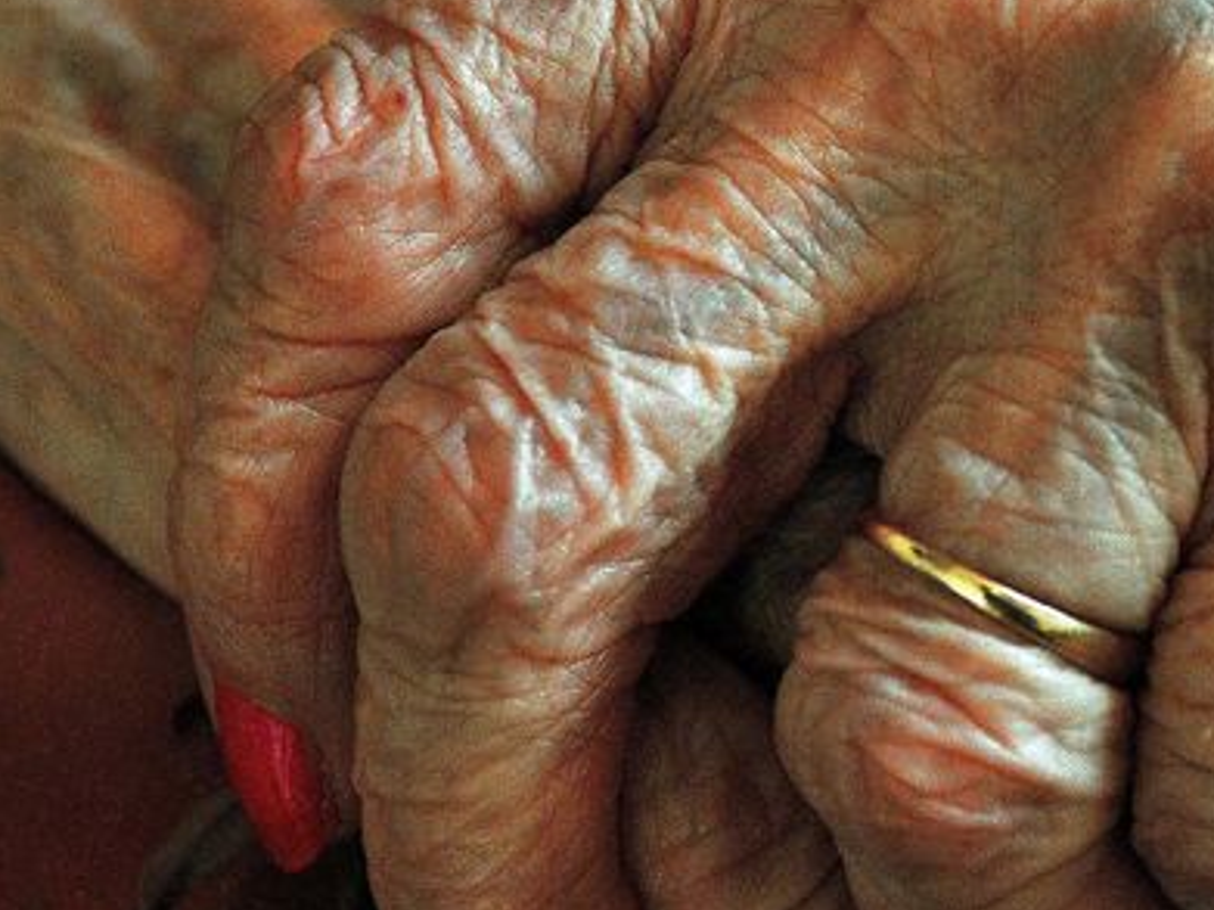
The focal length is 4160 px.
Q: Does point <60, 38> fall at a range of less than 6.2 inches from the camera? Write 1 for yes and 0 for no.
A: 0
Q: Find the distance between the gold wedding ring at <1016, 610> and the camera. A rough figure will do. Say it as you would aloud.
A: Ten inches.
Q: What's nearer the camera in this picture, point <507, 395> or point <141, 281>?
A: Point <507, 395>.
